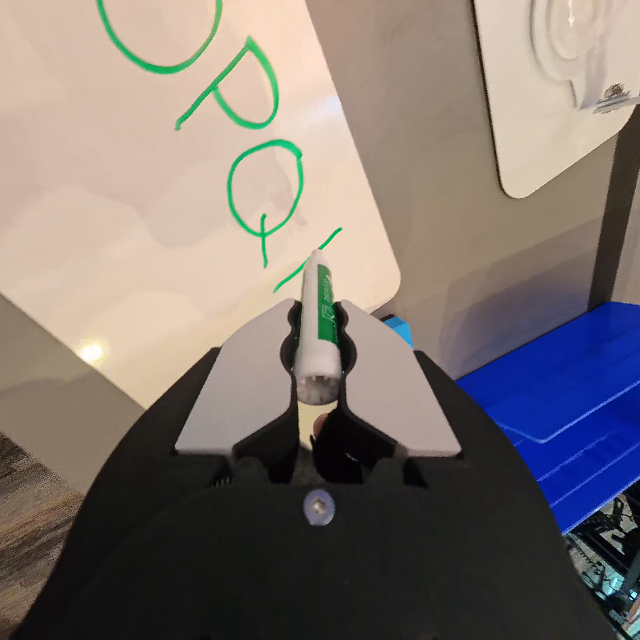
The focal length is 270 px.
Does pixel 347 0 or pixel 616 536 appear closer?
pixel 347 0

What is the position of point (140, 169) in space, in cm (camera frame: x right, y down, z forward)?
(-10.1, -8.5, 15.1)

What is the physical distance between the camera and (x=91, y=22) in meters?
0.127

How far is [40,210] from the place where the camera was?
14.3 centimetres

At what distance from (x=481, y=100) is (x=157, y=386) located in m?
0.327

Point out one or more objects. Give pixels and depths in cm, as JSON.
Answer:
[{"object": "green-and-white marker", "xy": [317, 322], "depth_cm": 10.6}, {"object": "whiteboard", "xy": [121, 207], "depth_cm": 15.4}]

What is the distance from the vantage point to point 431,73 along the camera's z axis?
0.616ft

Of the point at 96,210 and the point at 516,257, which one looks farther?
the point at 516,257

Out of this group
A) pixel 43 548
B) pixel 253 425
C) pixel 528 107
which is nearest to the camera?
pixel 253 425

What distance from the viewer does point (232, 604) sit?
39 millimetres

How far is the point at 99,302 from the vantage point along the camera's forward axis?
16.7 cm

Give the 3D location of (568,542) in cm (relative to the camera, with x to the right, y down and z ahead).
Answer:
(277.0, 248.7, 299.7)

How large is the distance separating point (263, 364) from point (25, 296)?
0.167 metres

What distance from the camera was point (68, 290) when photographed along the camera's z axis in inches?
6.27

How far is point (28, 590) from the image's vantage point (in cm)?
108.5

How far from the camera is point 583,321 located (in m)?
0.340

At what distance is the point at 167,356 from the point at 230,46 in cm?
19.1

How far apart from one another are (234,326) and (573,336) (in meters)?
0.386
